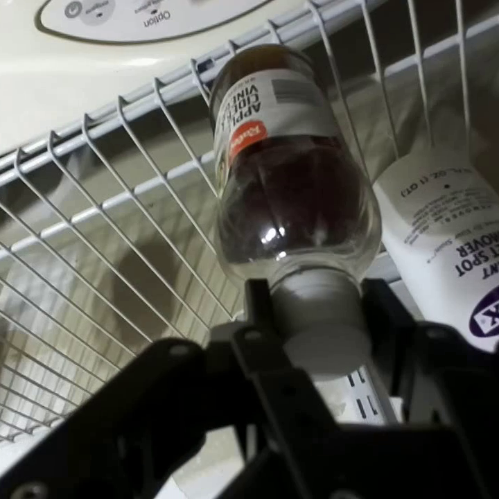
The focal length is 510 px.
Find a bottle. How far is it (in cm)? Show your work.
Position in the image: (298, 220)
Edge pixels: (217, 214), (376, 209)
Span in pixels = √((376 − 217)² + (214 − 209)²) = 159 px
Actual span ≈ 5.8 cm
Distance from the camera = focal length × actual span ÷ span in pixels = 510 × 5.8 ÷ 159 = 18.6 cm
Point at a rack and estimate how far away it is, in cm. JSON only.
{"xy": [52, 285], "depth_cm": 39.6}
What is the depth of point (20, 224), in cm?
34.0
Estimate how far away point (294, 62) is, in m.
0.24
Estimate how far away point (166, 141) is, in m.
0.32
